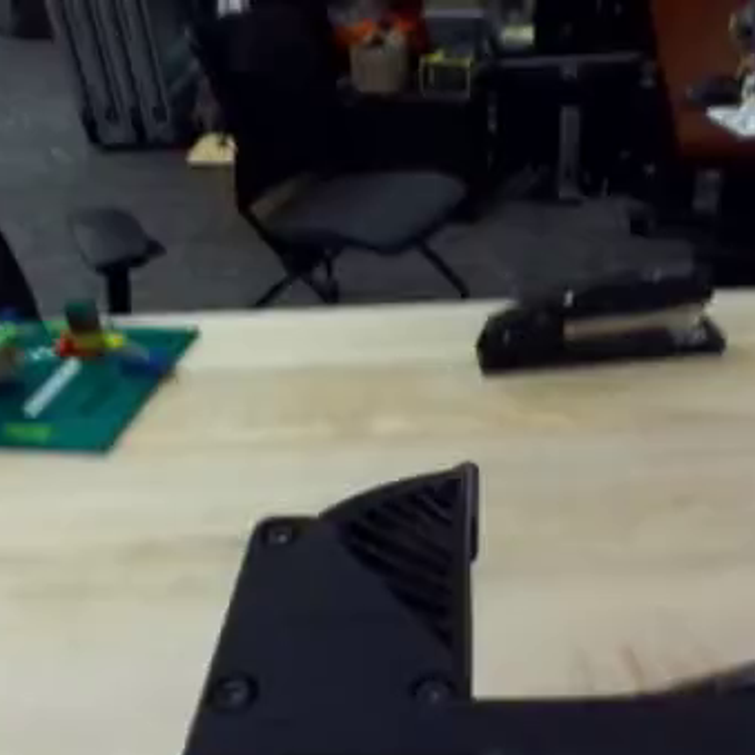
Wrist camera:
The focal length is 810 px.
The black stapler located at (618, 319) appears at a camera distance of 22.8 in.
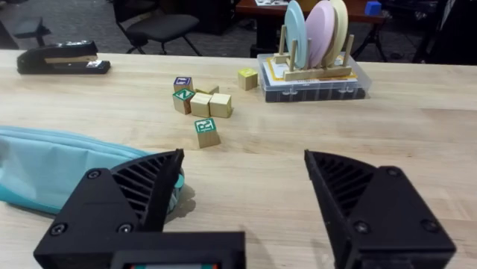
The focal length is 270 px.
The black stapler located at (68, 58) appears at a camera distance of 22.3 in.
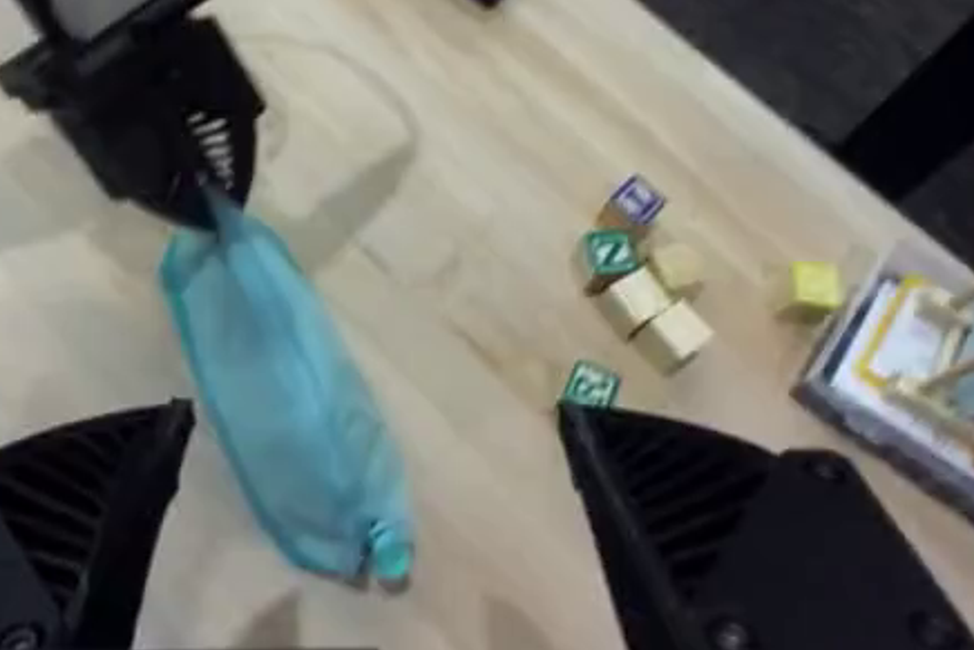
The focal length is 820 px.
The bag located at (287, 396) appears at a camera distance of 16.9 in.
